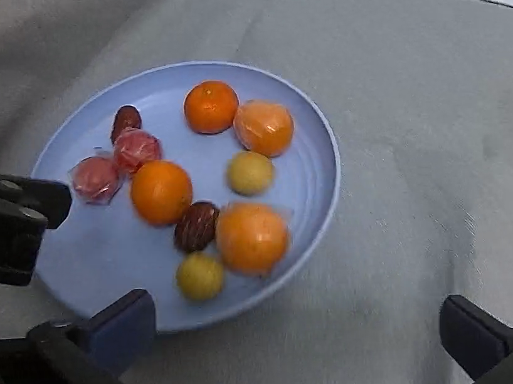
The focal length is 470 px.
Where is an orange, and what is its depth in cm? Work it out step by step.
Position in the image: (161, 190)
Edge pixels: (139, 214), (183, 169)
Size in the image = sqrt((183 - 139)**2 + (214 - 169)**2) = 63 px
True size ~ 3.6 cm
Depth = focal length * true size / size in the image = 470 * 3.6 / 63 = 26.9 cm
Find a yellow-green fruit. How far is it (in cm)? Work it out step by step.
Position in the image: (199, 275)
Edge pixels: (183, 260), (216, 294)
Size in the image = sqrt((216 - 183)**2 + (294 - 260)**2) = 47 px
True size ~ 2.5 cm
Depth = focal length * true size / size in the image = 470 * 2.5 / 47 = 25.0 cm
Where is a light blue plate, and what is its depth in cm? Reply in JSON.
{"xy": [105, 253], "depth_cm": 26.3}
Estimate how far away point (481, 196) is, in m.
0.28
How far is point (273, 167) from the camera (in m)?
0.29
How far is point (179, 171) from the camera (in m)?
0.26
